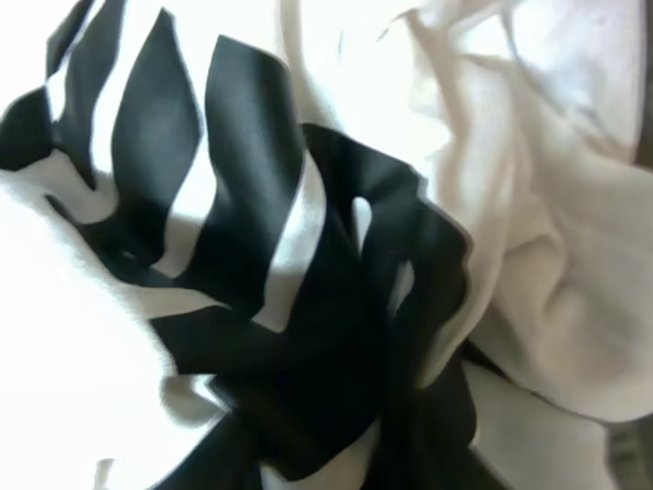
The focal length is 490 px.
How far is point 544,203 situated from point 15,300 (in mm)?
131

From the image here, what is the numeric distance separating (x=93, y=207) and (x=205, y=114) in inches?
1.97

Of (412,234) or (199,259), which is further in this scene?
(199,259)

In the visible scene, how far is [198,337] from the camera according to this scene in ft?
0.34

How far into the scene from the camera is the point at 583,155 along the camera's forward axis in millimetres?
105

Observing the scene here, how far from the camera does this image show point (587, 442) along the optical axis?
0.10 meters

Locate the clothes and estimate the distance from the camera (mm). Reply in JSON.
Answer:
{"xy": [235, 283], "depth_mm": 116}

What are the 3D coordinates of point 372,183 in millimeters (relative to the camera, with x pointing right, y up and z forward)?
(10, 13, 104)

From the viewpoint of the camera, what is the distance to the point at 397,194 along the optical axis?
0.324ft

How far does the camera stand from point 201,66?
0.359ft

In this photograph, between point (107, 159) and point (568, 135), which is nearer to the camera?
point (568, 135)

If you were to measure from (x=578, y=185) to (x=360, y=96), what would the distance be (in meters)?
0.05

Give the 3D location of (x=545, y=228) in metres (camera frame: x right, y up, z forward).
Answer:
(0.048, 0.004, 0.106)

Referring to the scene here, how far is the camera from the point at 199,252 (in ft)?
0.40

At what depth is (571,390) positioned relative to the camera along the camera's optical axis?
10.1 centimetres

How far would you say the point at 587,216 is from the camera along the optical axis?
103 mm

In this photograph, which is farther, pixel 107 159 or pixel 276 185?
pixel 107 159

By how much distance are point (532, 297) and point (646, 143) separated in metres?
0.04
